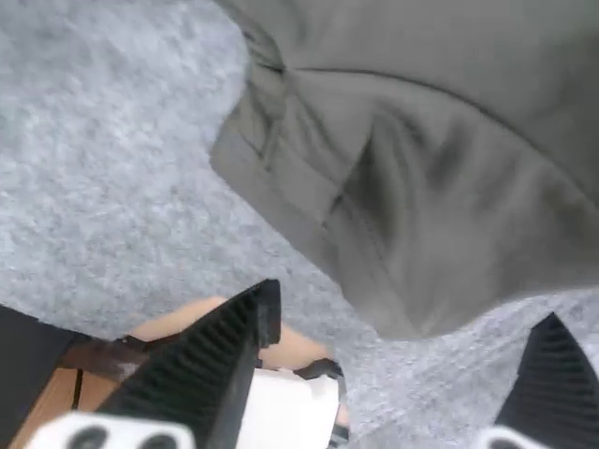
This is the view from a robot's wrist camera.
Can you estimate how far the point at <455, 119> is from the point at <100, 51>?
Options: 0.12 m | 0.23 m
0.12 m

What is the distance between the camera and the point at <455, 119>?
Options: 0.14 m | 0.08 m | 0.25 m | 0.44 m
0.14 m

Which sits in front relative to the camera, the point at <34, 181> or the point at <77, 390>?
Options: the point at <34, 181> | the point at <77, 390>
the point at <34, 181>

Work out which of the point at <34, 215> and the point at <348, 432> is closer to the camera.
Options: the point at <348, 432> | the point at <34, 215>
the point at <34, 215>

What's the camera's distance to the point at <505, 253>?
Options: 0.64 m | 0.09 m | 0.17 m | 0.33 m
0.17 m

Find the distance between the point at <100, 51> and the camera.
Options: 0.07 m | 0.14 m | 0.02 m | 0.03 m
0.14 m

